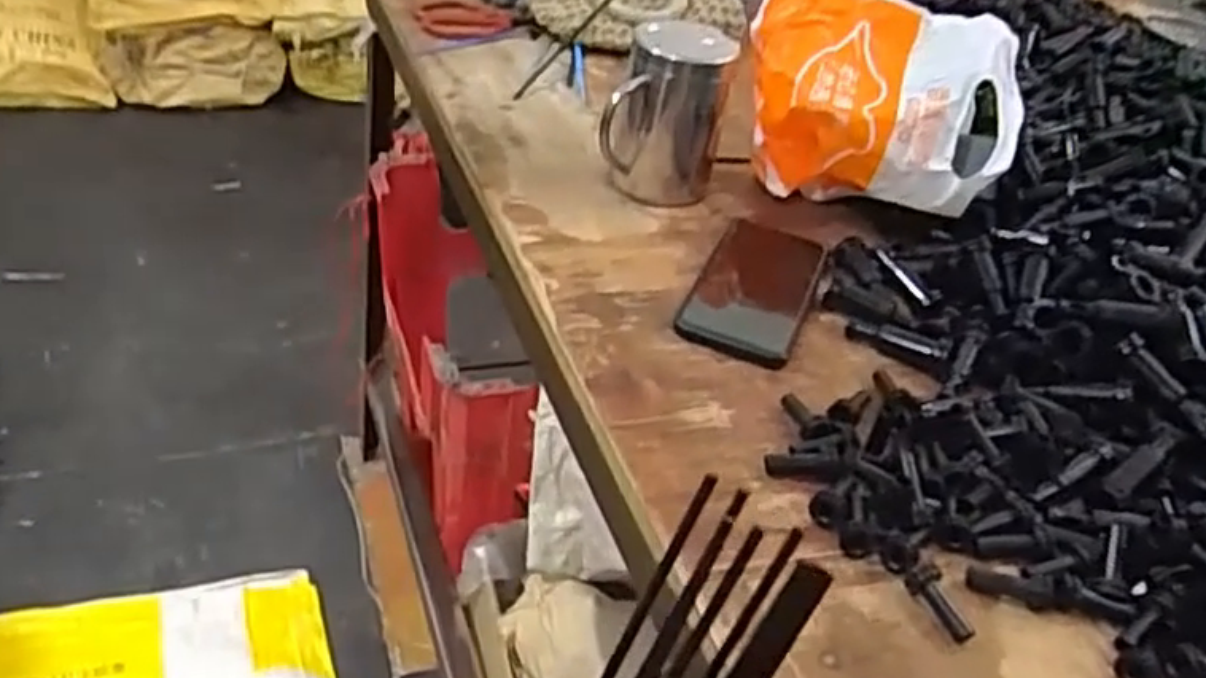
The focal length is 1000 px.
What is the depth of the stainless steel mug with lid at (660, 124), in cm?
75.4
